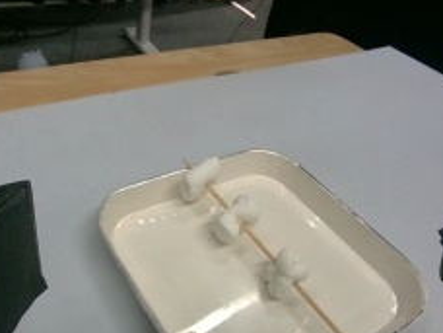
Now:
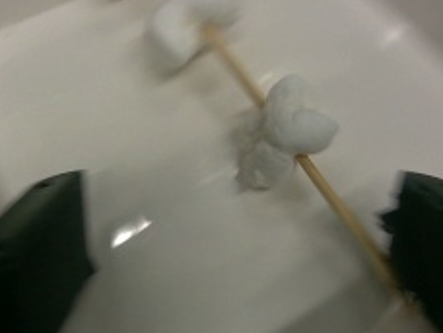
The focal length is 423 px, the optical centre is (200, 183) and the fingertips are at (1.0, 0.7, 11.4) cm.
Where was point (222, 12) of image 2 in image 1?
[251, 218]
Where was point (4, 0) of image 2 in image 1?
[135, 200]
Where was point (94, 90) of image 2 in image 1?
[182, 249]
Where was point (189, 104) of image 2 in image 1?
[232, 259]
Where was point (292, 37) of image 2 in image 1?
[281, 229]
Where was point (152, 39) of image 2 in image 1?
[218, 228]
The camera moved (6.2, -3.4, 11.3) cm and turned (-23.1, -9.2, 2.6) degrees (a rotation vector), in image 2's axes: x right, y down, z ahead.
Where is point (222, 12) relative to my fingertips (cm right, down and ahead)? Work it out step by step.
Same point in image 1: (251, 218)
Lens distortion: small
With the camera's turn undone = (251, 218) rotated by (23.1, 9.2, -2.6) degrees = (325, 36)
Disparity in x = 325 − 222 = 103 px
Pixels from centre = 325 − 200 = 125 px
Depth = (focal length × move right − pixels from centre × move ahead) / disparity = (423 × 6.2 − 125 × 11.3) / 103 = (2622.6 − 1412.5) / 103 = 1210.1 / 103 = 11.7 cm
Right of the camera = (x − centre x) × depth / focal length = (222 − 200) × 11.7 / 423 = 0.6 cm
Down from the camera = (y − centre y) × depth / focal length = (12 − 183) × 11.7 / 423 = -4.7 cm
Offset = (right, down, depth) − fingertips = (0.6, -4.7, 11.7) − (1.0, 0.7, 11.4) = (-0.4, -5.4, 0.3) cm
Between the fingers? no
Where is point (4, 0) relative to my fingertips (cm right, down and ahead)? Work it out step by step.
Same point in image 1: (135, 200)
Lens distortion: small
With the camera's turn undone = (135, 200) rotated by (23.1, 9.2, -2.6) degrees = (199, 24)
Disparity in x = 199 − 4 = 195 px
Pixels from centre = 199 − 200 = -1 px
Depth = (focal length × move right − pixels from centre × move ahead) / disparity = (423 × 6.2 − (-1) × 11.3) / 195 = (2622.6 − (-11.3)) / 195 = 2633.9 / 195 = 13.5 cm
Right of the camera = (x − centre x) × depth / focal length = (4 − 200) × 13.5 / 423 = -6.3 cm
Down from the camera = (y − centre y) × depth / focal length = (0 − 183) × 13.5 / 423 = -5.8 cm
Offset = (right, down, depth) − fingertips = (-6.3, -5.8, 13.5) − (1.0, 0.7, 11.4) = (-7.3, -6.5, 2.1) cm
Between the fingers? no
